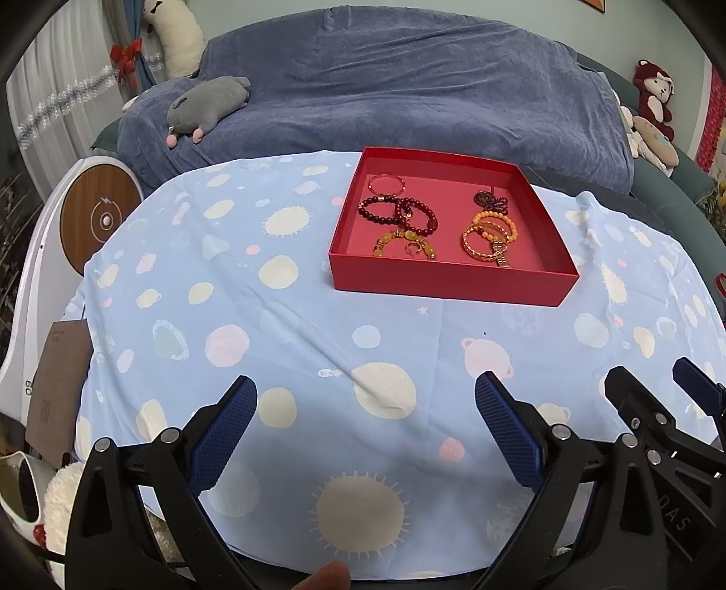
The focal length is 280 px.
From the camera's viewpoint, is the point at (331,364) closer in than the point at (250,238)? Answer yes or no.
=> yes
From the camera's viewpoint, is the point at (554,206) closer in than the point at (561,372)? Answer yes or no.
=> no
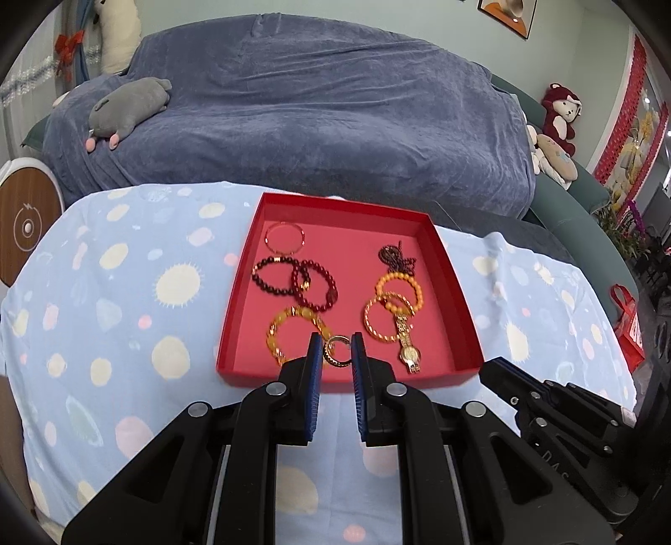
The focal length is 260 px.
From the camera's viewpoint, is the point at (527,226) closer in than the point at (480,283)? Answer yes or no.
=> no
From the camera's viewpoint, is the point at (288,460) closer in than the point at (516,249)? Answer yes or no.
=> yes
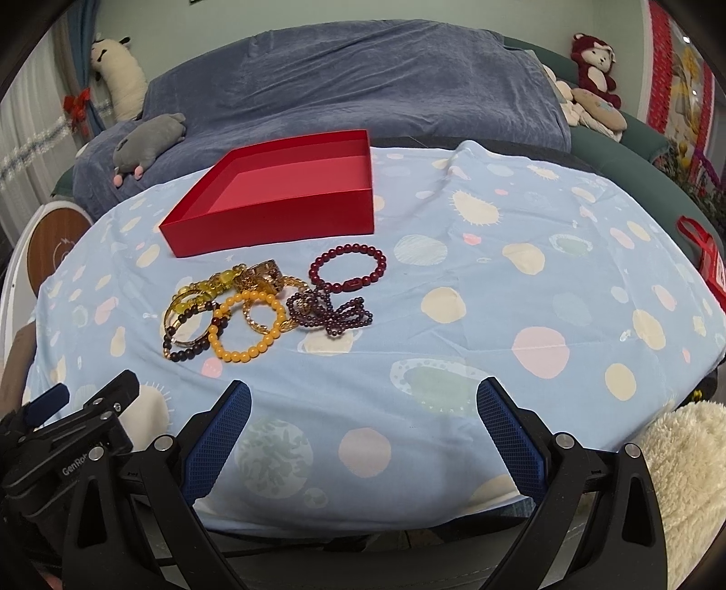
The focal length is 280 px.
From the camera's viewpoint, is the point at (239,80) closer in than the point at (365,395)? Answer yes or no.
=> no
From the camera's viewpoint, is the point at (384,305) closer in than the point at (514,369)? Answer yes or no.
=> no
